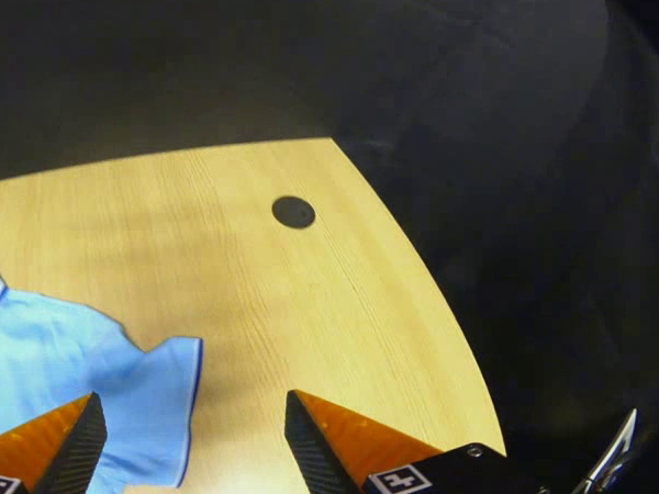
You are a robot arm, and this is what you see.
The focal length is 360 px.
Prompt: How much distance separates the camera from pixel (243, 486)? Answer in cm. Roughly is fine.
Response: Roughly 21 cm from the viewpoint.

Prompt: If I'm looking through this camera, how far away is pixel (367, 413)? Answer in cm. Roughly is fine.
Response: Approximately 28 cm.

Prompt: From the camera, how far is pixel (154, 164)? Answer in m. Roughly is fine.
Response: The camera is 0.40 m from pixel (154, 164).

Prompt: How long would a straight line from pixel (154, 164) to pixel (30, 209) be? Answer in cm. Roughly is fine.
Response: ~17 cm

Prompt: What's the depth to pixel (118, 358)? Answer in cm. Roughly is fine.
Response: The depth is 23 cm.

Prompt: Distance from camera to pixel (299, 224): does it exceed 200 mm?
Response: Yes.

